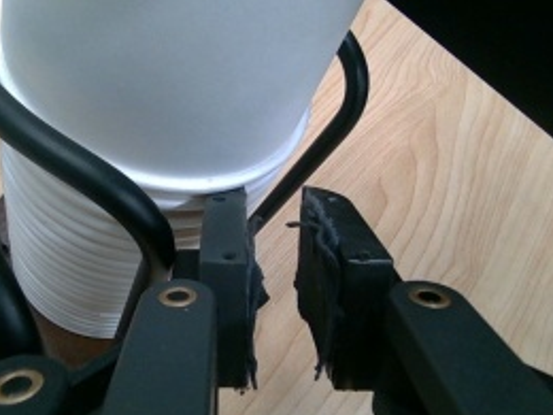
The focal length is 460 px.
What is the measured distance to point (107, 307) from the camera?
0.146 metres

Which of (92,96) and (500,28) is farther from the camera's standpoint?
(500,28)

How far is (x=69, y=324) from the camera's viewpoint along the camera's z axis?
15.8 cm

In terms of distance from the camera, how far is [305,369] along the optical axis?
0.213 metres

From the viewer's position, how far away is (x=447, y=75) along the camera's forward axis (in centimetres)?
41.6

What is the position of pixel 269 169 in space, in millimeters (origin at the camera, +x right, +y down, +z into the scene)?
(-2, -8, 100)

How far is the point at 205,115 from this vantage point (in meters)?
0.086

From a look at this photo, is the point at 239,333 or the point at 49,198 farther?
the point at 49,198

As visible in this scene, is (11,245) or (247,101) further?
(11,245)

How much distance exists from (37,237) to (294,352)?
5.27 inches

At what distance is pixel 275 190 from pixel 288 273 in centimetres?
8.6

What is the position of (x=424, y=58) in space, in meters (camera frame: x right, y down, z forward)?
(0.125, -0.128, 0.415)

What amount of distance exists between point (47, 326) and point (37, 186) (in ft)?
0.269

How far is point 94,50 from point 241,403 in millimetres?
161

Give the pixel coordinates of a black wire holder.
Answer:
(47, 150)

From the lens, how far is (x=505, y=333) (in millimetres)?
281

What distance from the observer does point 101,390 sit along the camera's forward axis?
63 mm

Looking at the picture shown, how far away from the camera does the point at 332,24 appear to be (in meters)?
0.083
